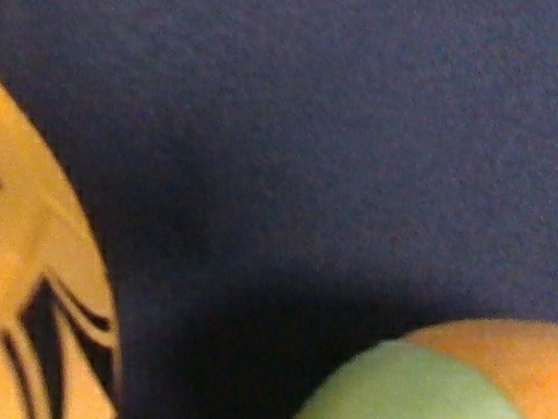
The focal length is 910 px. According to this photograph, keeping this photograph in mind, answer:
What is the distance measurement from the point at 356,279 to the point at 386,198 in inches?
0.83

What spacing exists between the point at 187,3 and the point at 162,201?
0.159 ft

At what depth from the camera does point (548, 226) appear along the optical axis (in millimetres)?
227

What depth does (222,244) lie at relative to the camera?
0.222 m

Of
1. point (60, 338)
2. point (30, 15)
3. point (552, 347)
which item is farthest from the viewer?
point (30, 15)

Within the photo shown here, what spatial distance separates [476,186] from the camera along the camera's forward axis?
0.225m

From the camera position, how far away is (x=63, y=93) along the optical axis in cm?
21.9

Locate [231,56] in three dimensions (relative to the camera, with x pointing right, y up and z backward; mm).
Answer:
(-12, 37, -222)

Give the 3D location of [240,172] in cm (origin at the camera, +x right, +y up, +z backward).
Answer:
(-0.9, 0.9, -22.2)

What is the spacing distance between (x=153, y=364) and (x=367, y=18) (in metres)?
0.099

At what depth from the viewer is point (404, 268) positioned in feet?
0.737

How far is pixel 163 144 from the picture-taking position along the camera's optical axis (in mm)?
221

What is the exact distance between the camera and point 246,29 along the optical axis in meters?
0.222

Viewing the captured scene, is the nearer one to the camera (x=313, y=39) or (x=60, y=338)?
(x=60, y=338)

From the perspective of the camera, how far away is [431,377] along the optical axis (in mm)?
159

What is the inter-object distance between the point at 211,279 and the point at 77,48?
6.5cm

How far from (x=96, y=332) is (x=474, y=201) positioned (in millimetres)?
114

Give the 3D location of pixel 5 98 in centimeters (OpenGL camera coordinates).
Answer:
(-4.6, 1.9, -15.0)

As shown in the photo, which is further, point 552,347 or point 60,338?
point 552,347

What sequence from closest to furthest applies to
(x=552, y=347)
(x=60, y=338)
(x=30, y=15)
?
(x=60, y=338) → (x=552, y=347) → (x=30, y=15)

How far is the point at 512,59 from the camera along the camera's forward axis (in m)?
0.226

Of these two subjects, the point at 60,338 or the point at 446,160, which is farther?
the point at 446,160

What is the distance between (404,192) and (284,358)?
0.050m
